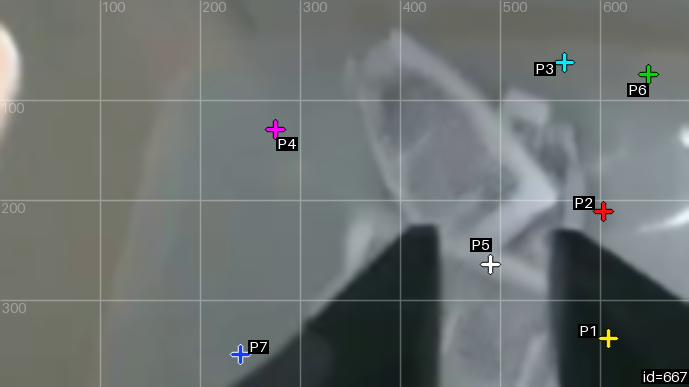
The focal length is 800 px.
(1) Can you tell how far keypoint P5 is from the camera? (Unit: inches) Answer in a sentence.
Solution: From the look of it, keypoint P5 is 6.7 inches from the camera.
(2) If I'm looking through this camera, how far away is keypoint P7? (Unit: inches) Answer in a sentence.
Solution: The camera sees keypoint P7 at a depth of 7.3 inches.
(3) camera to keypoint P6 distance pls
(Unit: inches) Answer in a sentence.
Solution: The camera is separated from keypoint P6 by 7.1 inches.
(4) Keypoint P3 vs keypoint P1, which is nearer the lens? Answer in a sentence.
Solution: Looking at keypoint P3 and keypoint P1, what sits nearer the lens is keypoint P1.
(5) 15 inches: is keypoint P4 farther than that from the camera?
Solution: no
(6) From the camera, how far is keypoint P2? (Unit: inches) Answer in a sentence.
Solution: In camera coordinates, keypoint P2 has a depth of 6.8 inches.
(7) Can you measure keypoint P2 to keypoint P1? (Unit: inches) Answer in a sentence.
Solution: Taking depth into account, keypoint P2 and keypoint P1 are 3.9 inches apart.
